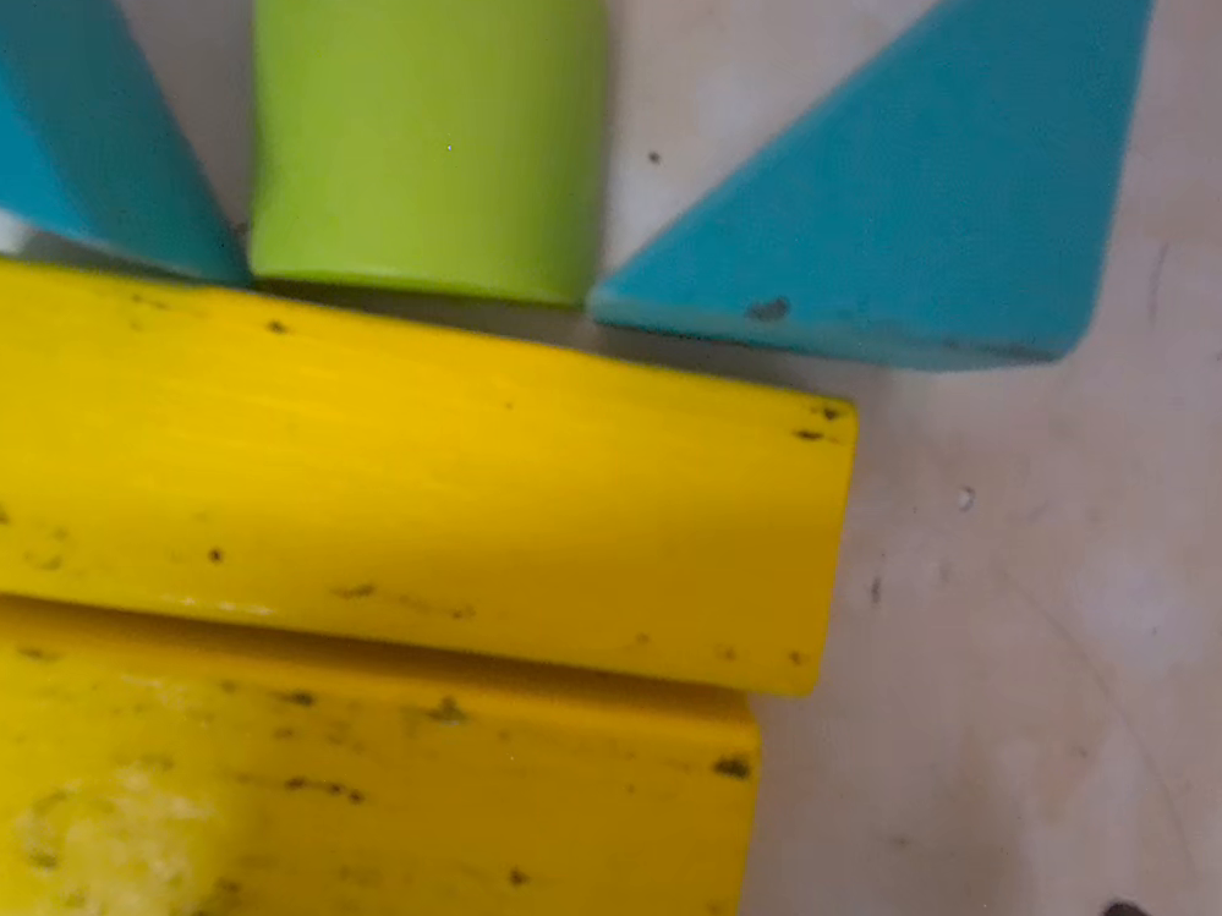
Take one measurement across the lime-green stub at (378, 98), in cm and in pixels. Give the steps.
Real size: about 3.4 cm
Edges: (255, 94), (607, 106)
Size in the image = sqrt((607 - 255)^2 + (106 - 94)^2) = 352 px
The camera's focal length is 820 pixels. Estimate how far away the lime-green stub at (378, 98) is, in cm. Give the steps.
Distance from the camera = focal length * real size / size in the image = 820 * 3.4 / 352 = 7.9 cm
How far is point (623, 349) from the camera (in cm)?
9.3
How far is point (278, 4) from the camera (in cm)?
7.6
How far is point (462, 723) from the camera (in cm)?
8.3
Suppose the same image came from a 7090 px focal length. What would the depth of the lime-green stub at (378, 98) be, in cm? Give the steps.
Distance from the camera = focal length * real size / size in the image = 7090 * 3.4 / 352 = 68.5 cm
